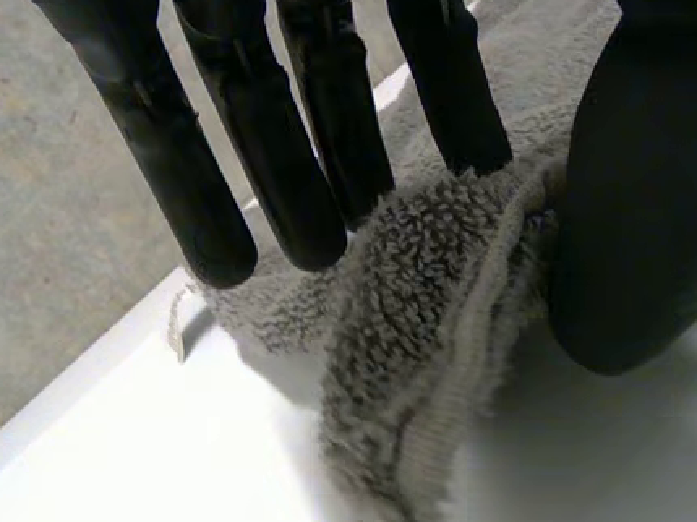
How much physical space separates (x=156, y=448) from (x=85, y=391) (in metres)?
0.172

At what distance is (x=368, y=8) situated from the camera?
25.43 inches

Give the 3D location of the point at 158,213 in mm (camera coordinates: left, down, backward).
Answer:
(172, -43, -603)

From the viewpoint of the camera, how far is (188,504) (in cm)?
30.3

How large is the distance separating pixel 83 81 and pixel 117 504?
1.237 ft

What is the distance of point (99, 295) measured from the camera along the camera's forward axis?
1.953ft

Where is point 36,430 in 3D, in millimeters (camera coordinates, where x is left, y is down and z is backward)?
(239, 131, -510)

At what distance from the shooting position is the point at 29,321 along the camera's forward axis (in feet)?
1.901

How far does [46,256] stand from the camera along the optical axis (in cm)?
57.7

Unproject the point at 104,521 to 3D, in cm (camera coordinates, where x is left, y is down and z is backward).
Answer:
(12.5, 13.4, -33.4)

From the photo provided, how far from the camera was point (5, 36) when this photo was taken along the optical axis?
0.549 metres

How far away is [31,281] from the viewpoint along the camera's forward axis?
57.6cm

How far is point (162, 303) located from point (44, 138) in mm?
170

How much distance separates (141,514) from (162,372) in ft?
0.457

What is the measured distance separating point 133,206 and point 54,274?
89mm

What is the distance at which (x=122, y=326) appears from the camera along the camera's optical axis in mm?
578

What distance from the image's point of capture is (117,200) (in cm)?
59.1
